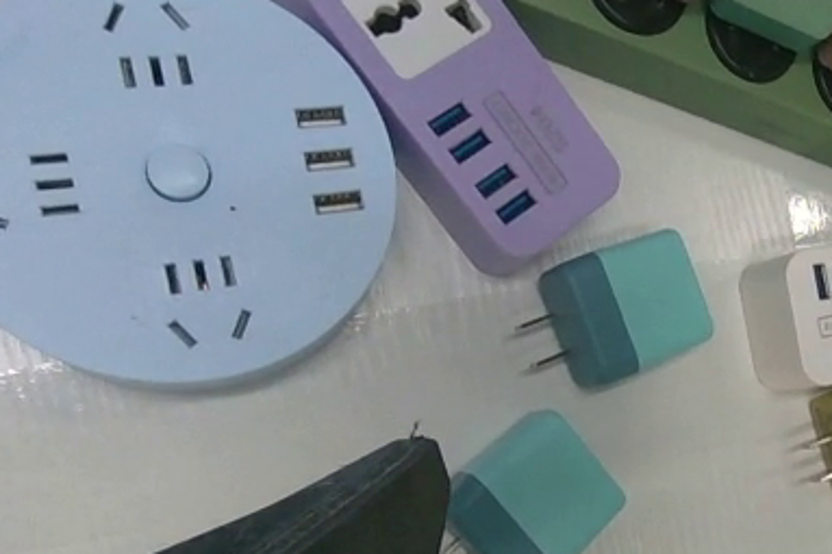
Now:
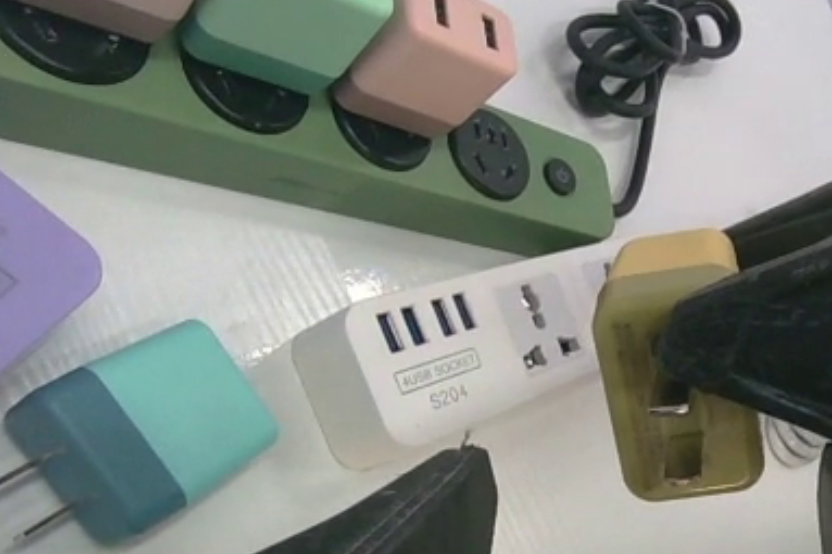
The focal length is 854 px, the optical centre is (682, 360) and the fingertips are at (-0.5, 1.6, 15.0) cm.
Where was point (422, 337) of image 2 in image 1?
out of view
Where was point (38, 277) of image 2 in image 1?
[579, 180]
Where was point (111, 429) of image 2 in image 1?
[602, 302]
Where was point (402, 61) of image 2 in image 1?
out of view
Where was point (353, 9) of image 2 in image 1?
out of view
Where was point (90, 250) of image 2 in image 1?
[614, 164]
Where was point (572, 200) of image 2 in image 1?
out of view
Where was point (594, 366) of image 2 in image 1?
out of view
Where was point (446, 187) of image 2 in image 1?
out of view
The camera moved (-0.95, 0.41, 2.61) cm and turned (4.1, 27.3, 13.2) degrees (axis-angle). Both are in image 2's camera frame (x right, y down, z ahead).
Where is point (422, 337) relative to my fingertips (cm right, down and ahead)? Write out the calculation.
Match in image 1: out of view, so can't triangulate
Estimated depth ≈ 27.2 cm
Right of the camera = (x − centre x) × depth ÷ focal length = (422 − 682) × 27.2 ÷ 854 = -8.3 cm
Down from the camera = (y − centre y) × depth ÷ focal length = (337 − 360) × 27.2 ÷ 854 = -0.7 cm
From the fingertips = (right, down, depth) − fingertips = (-8.3, -0.7, 27.2) − (-0.5, 1.6, 15.0) = (-7.8, -2.3, 12.2) cm
Between the fingers? no
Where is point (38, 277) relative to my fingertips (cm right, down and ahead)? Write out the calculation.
Match in image 1: (579, 180)
Lens distortion: too large to triangulate
Estimated depth ≈ 19.3 cm
Right of the camera ≈ -14.8 cm
Down from the camera ≈ -1.9 cm
From the fingertips = (right, down, depth) − fingertips = (-14.8, -1.9, 19.3) − (-0.5, 1.6, 15.0) = (-14.3, -3.5, 4.3) cm
Between the fingers? no
